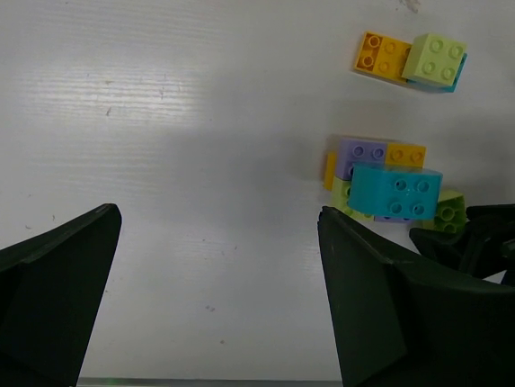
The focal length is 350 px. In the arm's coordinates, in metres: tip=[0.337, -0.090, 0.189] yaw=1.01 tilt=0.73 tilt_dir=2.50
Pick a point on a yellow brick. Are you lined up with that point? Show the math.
Yellow brick: at (332, 157)
Where the gripper would land if lowered vertically: (207, 162)
Error right in the image ~ 0.107 m
Error up in the image ~ 0.008 m
Image right, in the arm's axes = (cos(yaw), sin(yaw)) = (cos(1.01), sin(1.01)) = (0.532, 0.847)
Image up, in the arm's axes = (-sin(yaw), cos(yaw)) = (-0.847, 0.532)
Move = error right * image right + error up * image up = 0.107 * (0.532, 0.847) + 0.008 * (-0.847, 0.532) = (0.050, 0.095) m
Goal = tip + move = (0.337, -0.090) + (0.050, 0.095) = (0.387, 0.005) m
Length of the move = sqrt(0.050**2 + 0.095**2) = 0.107 m
Lined up (within 0.02 m)? 0.107 >= 0.02, so no
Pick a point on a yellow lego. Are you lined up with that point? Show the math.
Yellow lego: at (382, 58)
Where the gripper would land if lowered vertically: (207, 162)
Error right in the image ~ 0.146 m
Error up in the image ~ 0.091 m
Image right, in the arm's axes = (cos(yaw), sin(yaw)) = (cos(1.01), sin(1.01)) = (0.532, 0.847)
Image up, in the arm's axes = (-sin(yaw), cos(yaw)) = (-0.847, 0.532)
Move = error right * image right + error up * image up = 0.146 * (0.532, 0.847) + 0.091 * (-0.847, 0.532) = (0.001, 0.172) m
Goal = tip + move = (0.337, -0.090) + (0.001, 0.172) = (0.338, 0.082) m
Length of the move = sqrt(0.001**2 + 0.172**2) = 0.172 m
Lined up (within 0.02 m)? 0.172 >= 0.02, so no
